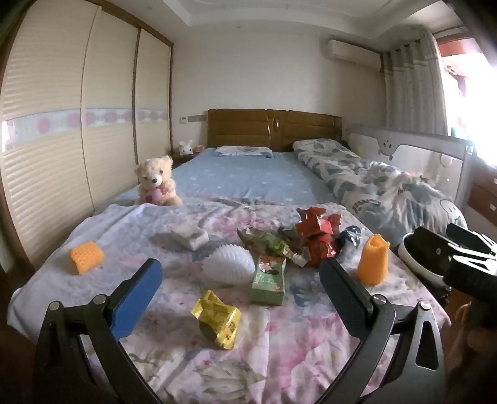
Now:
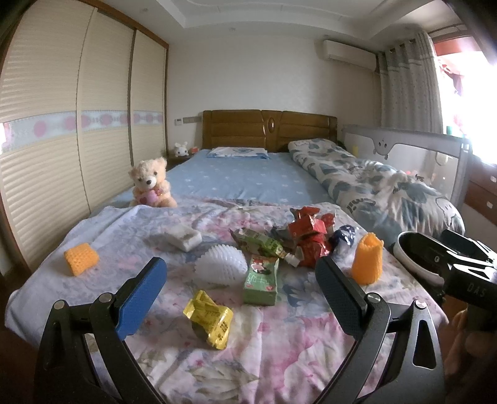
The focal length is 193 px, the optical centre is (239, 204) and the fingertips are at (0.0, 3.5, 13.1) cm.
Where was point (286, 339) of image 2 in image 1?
[293, 339]
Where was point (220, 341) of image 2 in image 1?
[227, 341]
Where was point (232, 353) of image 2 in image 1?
[240, 353]
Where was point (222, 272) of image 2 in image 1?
[229, 271]
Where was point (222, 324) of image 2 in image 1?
[230, 324]
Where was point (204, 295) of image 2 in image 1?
[212, 295]
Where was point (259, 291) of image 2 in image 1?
[267, 291]
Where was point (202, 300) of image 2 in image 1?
[210, 300]
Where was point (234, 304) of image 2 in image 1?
[241, 303]
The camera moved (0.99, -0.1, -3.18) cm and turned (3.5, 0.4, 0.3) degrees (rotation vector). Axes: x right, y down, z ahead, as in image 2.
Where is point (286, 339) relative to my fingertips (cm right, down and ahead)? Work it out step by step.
Match in image 1: (293, 339)
Lens distortion: too large to triangulate
Depth ≈ 19.4 cm
Right of the camera ≈ 5.9 cm
Down from the camera ≈ 17.1 cm
From the fingertips = (right, down, depth) - fingertips = (5.9, 17.1, 19.4) - (0.0, 3.5, 13.1) = (5.9, 13.6, 6.3) cm
Is that point where the fingertips would close? no
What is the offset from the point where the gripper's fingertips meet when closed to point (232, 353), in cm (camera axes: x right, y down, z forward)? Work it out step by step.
Match in image 1: (240, 353)
Lens distortion: too large to triangulate
Depth ≈ 17.9 cm
Right of the camera ≈ -0.8 cm
Down from the camera ≈ 17.9 cm
From the fingertips = (right, down, depth) - fingertips = (-0.8, 17.9, 17.9) - (0.0, 3.5, 13.1) = (-0.8, 14.4, 4.8) cm
Is that point where the fingertips would close? no
